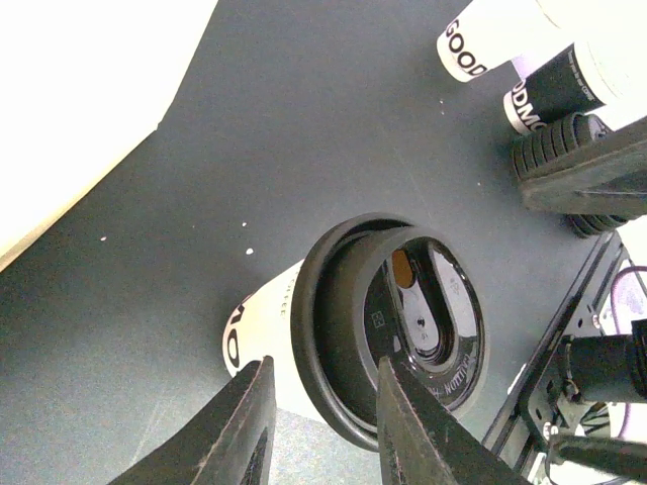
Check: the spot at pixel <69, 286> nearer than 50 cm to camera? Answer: Yes
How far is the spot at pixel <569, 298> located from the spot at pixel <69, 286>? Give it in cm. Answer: Roughly 49.6 cm
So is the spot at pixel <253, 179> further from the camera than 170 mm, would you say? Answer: Yes
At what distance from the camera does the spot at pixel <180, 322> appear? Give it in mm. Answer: Roughly 210 mm
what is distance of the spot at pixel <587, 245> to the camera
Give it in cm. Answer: Roughly 53.1 cm
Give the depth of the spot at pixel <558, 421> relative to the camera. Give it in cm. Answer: Roughly 35.9 cm
